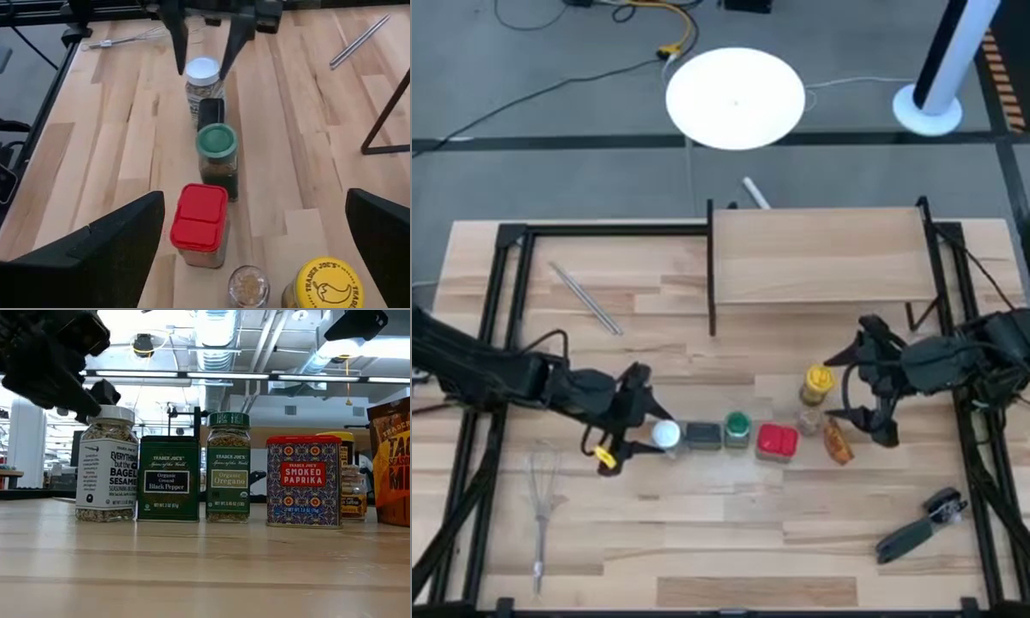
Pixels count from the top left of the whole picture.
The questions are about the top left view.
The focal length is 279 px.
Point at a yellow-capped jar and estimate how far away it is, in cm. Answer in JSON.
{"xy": [323, 287], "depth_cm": 20.3}
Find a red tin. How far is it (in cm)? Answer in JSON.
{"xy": [197, 224], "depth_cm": 26.2}
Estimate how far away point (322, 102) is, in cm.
45.9
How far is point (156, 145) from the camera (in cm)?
41.9
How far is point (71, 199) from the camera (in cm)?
37.2
